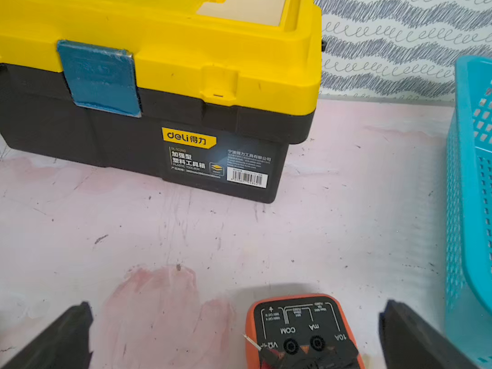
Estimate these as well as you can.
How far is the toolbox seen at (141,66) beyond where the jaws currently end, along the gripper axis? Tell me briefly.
Still 18 cm.
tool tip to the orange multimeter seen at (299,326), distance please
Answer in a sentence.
It measures 15 cm.
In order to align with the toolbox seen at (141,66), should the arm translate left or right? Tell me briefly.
Left, judging by the image.
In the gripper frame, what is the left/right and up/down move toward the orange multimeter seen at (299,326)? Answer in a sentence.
Move 5 cm right and 12 cm down.
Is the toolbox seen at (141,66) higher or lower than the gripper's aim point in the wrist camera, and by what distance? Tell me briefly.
Around 3 cm up, I think.
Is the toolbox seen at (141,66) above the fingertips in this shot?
Yes.
